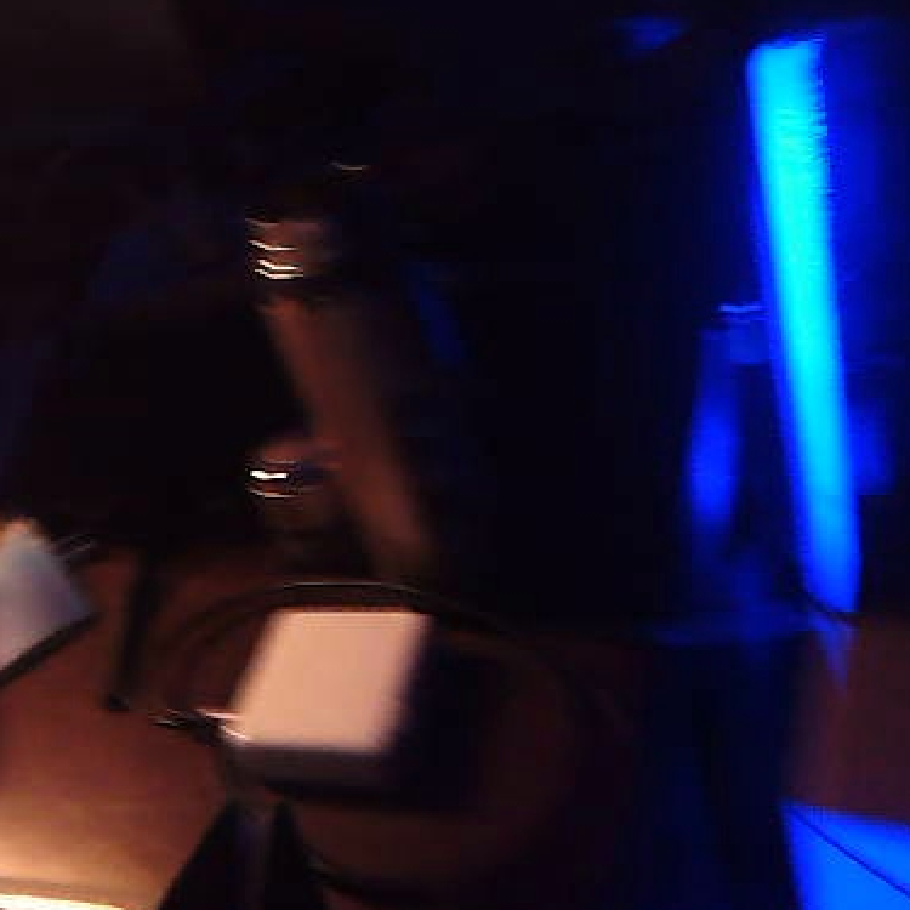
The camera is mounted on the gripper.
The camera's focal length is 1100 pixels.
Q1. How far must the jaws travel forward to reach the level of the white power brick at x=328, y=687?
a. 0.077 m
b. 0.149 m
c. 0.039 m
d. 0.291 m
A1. d

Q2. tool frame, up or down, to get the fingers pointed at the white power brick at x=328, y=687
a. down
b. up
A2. a

